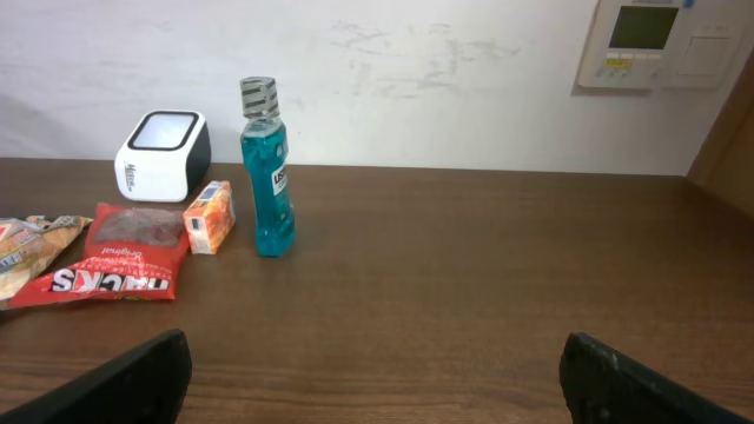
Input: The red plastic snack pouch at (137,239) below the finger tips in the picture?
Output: No.
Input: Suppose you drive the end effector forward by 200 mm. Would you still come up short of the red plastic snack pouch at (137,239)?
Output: yes
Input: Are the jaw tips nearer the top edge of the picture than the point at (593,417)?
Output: Yes.
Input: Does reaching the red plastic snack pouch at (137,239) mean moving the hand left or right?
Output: Left for the red plastic snack pouch at (137,239).
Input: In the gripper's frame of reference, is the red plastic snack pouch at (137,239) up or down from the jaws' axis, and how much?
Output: Move 107 mm down.
